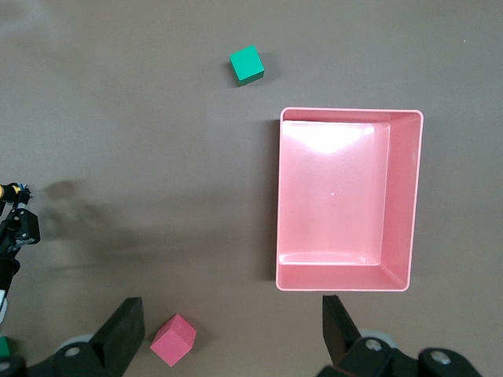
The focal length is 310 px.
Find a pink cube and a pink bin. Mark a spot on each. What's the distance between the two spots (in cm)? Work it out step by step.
Pink cube: pixel (174, 341), depth ≈ 60.1 cm
Pink bin: pixel (350, 161), depth ≈ 61.6 cm
Difference in the image plane ≈ 50.4 cm
Depth difference = 61.6 - 60.1 = 1.5 cm
Straight-line distance = √(difference in the image plane² + depth difference²) = √(50.4² + 1.5²) = 50.4 cm
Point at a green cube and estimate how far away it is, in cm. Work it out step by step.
Pixel: (245, 60)
Edges: (234, 70), (260, 59)
Size in pixels = √((260 - 234)² + (70 - 59)²) = 28 px
True size ≈ 5.1 cm
Distance from the camera = focal length · true size / size in pixels = 310 · 5.1 / 28 = 56.5 cm
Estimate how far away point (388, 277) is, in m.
0.594
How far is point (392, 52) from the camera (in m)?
0.590
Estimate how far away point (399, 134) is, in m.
0.574
